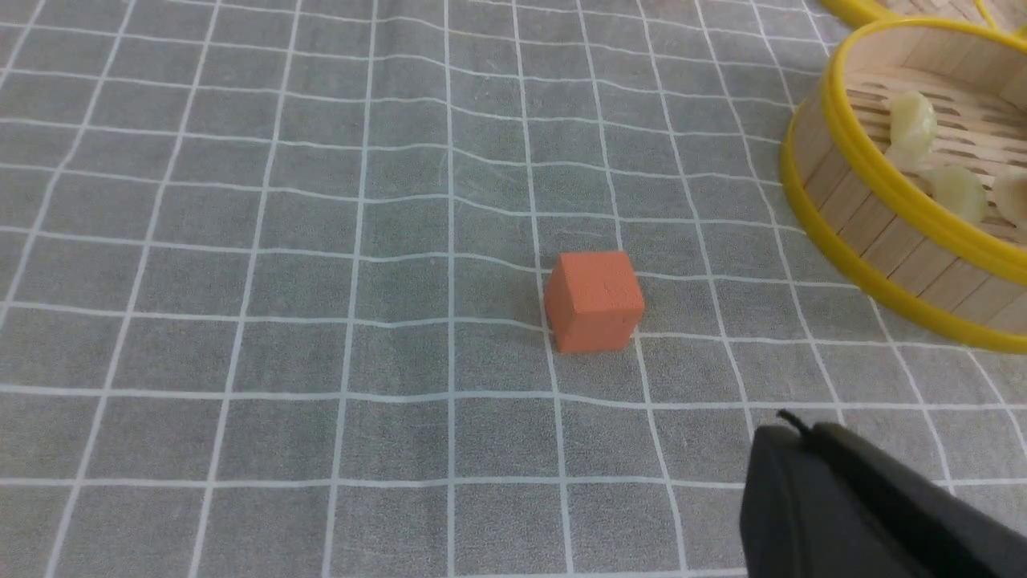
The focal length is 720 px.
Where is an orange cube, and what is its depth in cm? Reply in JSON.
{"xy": [594, 294], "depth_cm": 33.3}
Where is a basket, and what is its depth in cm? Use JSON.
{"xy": [939, 266], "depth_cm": 37.7}
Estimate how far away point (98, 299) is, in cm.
32.7
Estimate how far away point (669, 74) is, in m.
0.498
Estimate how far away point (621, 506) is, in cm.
30.9
